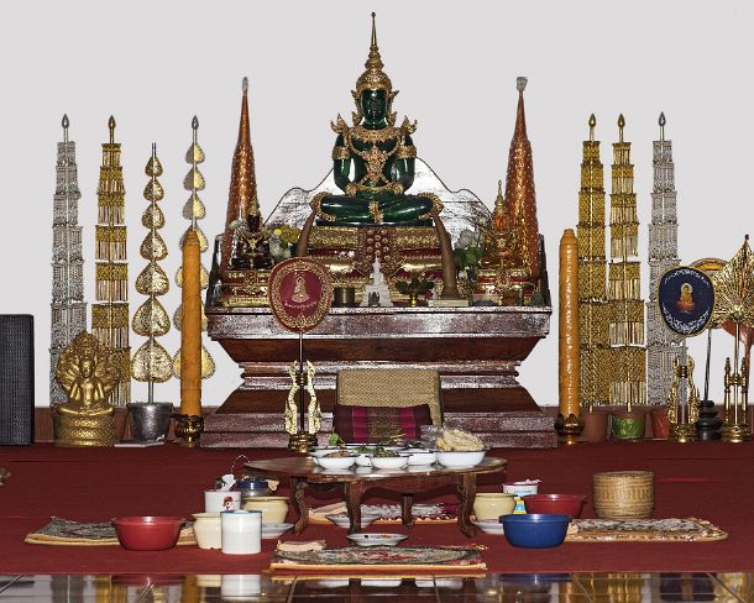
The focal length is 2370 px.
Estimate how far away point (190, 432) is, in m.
10.95
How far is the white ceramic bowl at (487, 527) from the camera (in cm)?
729.6
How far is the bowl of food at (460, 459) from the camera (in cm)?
717.8
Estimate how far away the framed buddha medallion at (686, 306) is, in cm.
1125.4
